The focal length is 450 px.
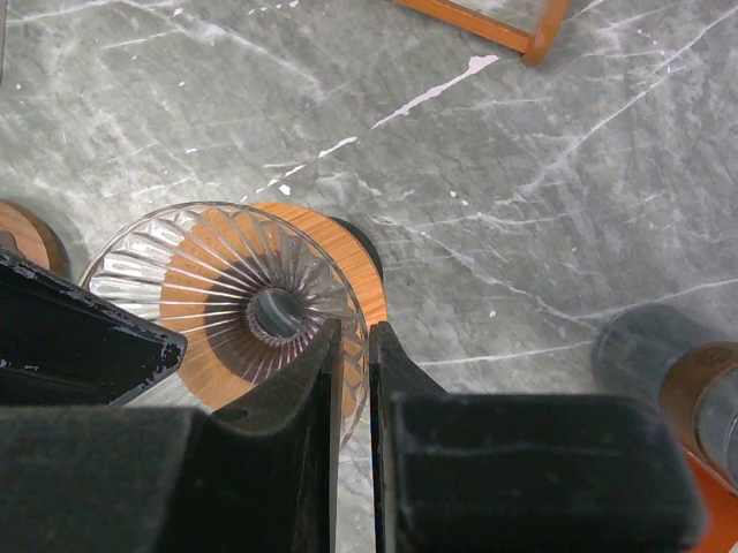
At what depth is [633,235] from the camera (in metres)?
0.328

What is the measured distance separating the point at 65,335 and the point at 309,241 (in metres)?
0.095

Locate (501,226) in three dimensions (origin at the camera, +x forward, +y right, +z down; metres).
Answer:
(0.330, 0.090, -0.034)

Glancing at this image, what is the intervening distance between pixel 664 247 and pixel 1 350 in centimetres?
37.4

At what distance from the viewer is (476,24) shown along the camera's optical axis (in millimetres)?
289

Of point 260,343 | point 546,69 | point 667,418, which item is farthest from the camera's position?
point 546,69

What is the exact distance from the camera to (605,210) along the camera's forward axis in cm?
32.6

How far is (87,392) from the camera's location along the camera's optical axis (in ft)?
0.401

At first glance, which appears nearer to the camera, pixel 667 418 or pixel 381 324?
pixel 381 324

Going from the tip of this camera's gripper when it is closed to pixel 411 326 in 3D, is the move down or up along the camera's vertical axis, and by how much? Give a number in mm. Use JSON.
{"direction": "down", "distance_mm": 23}

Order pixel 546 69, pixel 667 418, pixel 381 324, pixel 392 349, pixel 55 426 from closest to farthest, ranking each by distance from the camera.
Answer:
pixel 55 426 → pixel 392 349 → pixel 381 324 → pixel 667 418 → pixel 546 69

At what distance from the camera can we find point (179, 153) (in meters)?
0.330

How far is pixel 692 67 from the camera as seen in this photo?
31.1 cm

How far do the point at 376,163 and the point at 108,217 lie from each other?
0.205 meters

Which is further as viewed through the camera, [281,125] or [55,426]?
[281,125]

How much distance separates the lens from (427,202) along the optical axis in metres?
0.329

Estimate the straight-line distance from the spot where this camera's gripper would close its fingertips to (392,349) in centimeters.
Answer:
3.7

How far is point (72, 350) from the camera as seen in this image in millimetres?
118

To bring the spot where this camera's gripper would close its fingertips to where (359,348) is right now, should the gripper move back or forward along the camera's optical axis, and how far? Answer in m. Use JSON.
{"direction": "forward", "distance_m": 0.038}

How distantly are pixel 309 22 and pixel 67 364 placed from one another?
284mm

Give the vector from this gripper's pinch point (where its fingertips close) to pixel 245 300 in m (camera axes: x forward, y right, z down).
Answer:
(0.053, -0.056, -0.005)

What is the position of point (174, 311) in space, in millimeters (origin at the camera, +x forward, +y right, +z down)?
(195, -88, 17)

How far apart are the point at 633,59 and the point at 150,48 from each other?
1.118 feet

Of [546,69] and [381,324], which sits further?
[546,69]

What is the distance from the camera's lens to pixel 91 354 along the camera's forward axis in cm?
12.2

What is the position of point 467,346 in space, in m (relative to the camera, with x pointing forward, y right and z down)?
(0.342, 0.068, 0.055)

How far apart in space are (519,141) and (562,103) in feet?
0.128
